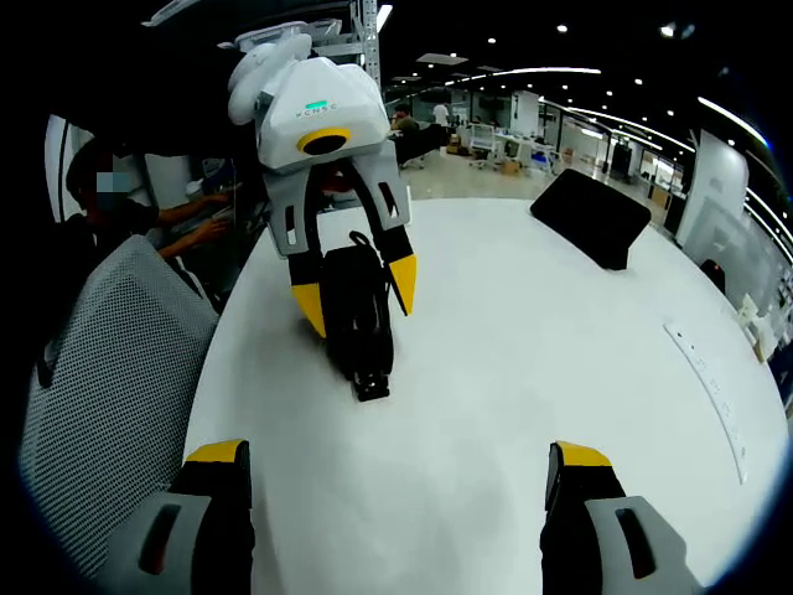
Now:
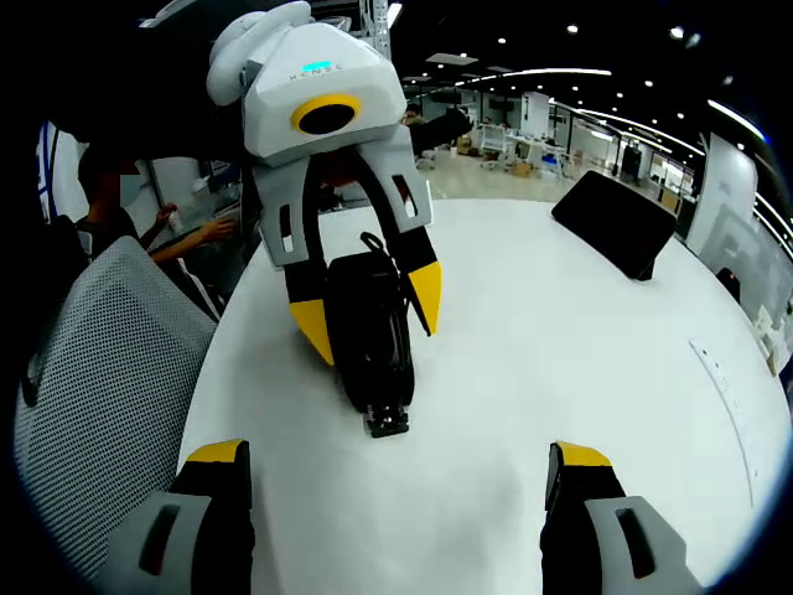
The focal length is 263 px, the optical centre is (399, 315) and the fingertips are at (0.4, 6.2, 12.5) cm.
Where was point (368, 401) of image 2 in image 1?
[354, 368]
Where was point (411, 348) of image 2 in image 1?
[391, 324]
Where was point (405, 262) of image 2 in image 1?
[387, 254]
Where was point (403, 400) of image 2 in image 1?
[383, 369]
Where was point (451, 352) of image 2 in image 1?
[429, 335]
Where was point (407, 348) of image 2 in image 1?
[387, 322]
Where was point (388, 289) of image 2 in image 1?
[373, 274]
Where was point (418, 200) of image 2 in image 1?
[399, 203]
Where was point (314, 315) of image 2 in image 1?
[311, 296]
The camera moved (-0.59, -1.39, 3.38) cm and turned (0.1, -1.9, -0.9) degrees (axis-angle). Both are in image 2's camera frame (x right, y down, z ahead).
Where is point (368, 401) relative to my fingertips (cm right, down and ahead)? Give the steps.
Same point in image 1: (354, 368)
Lens distortion: small
With the camera's turn undone = (354, 368) rotated by (-0.1, 1.9, 0.9) degrees = (362, 368)
Shift in y = 368 - 401 = -33 px
Pixels from centre = 368 - 315 = 53 px
Depth = (focal length · move down - pixels from centre · move ahead) / shift = (263 · (-1.39) - 53 · 3.38) / (-33) = (-365.57 - 179.14) / (-33) = -544.71 / (-33) = 16.5 cm
Right of the camera ≈ -2.0 cm
Down from the camera ≈ 5.6 cm
From the fingertips = (right, down, depth) - fingertips = (-2.0, 5.6, 16.5) - (0.4, 6.2, 12.5) = (-2.4, -0.6, 4.0) cm
Would the fingertips close on that exact spot? no
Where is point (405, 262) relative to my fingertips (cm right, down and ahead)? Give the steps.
Same point in image 1: (387, 254)
Lens distortion: small
With the camera's turn undone = (387, 254) rotated by (-0.1, 1.9, 0.9) degrees = (397, 254)
Shift in x = 397 - 405 = -8 px, too small to triangulate
Depth ≈ 15.1 cm
Right of the camera = (x - centre x) · depth / focal length = (405 - 399) · 15.1 / 263 = 0.3 cm
Down from the camera = (y - centre y) · depth / focal length = (262 - 315) · 15.1 / 263 = -3.0 cm
From the fingertips = (right, down, depth) - fingertips = (0.3, -3.0, 15.1) - (0.4, 6.2, 12.5) = (-0.1, -9.2, 2.6) cm
Would the fingertips close on that exact spot? no
